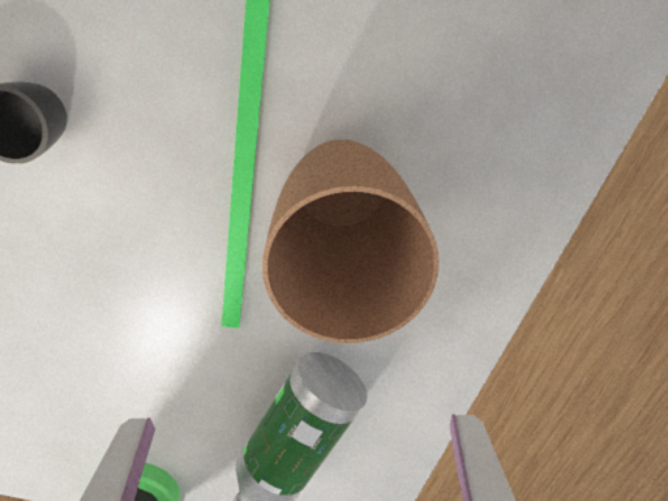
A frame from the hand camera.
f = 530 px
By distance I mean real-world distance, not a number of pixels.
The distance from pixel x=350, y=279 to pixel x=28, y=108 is 25.8 cm.
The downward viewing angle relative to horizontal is 64 degrees.
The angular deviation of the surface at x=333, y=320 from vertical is 0 degrees.
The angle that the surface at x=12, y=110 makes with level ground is 0 degrees.
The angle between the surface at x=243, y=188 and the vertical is 90 degrees.
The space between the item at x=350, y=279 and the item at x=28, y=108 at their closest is 15.8 cm.
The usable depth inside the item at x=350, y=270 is 13.9 cm.
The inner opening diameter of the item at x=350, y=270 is 8.9 cm.
